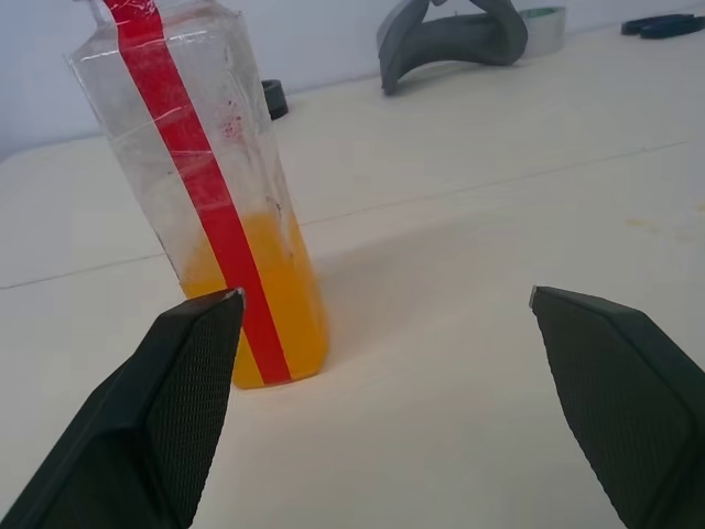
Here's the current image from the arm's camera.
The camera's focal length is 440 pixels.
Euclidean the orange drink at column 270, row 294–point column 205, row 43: 8.5 centimetres
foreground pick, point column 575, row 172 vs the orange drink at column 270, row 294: the orange drink at column 270, row 294
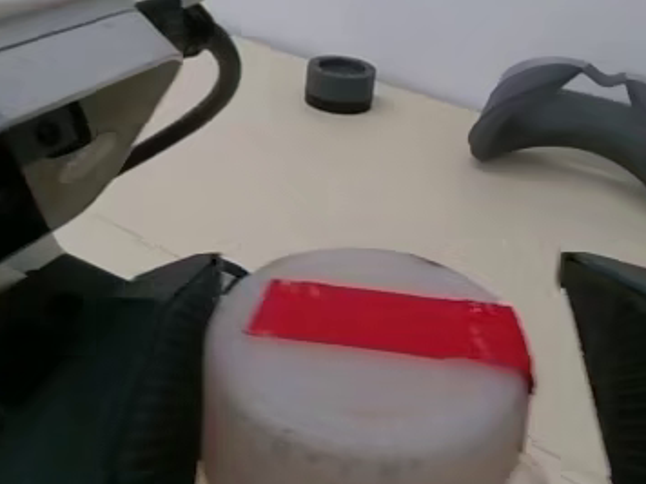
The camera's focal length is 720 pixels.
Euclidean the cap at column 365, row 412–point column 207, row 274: 2.8 centimetres
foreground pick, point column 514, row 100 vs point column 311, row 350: point column 311, row 350
